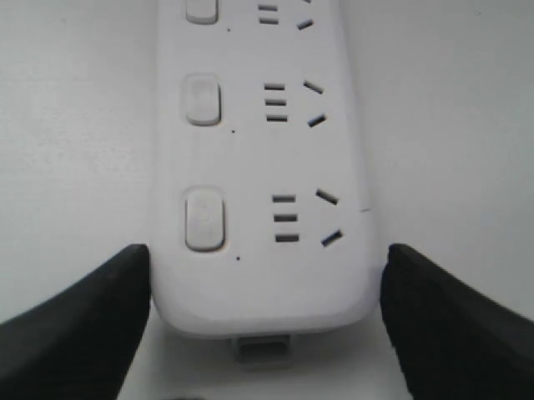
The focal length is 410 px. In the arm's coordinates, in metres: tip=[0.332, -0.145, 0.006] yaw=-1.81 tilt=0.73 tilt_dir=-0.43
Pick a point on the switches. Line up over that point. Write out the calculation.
Switches: pixel (205, 219)
Going straight down, the gripper lands at: (271, 290)
Offset right in the image ≈ -0.020 m
Offset up in the image ≈ 0.020 m
Image right, in the arm's axes = (cos(yaw), sin(yaw)) = (cos(-1.81), sin(-1.81)) = (-0.237, -0.972)
Image up, in the arm's axes = (-sin(yaw), cos(yaw)) = (0.972, -0.237)
Move = offset right * image right + offset up * image up = -0.020 * (-0.237, -0.972) + 0.020 * (0.972, -0.237) = (0.024, 0.015) m
Target = tip + move = (0.332, -0.145) + (0.024, 0.015) = (0.356, -0.130) m
Length of the move = sqrt(0.024^2 + 0.015^2) = 0.028 m
Lined up before moving (within 0.02 m)? 0.028 >= 0.02, so no
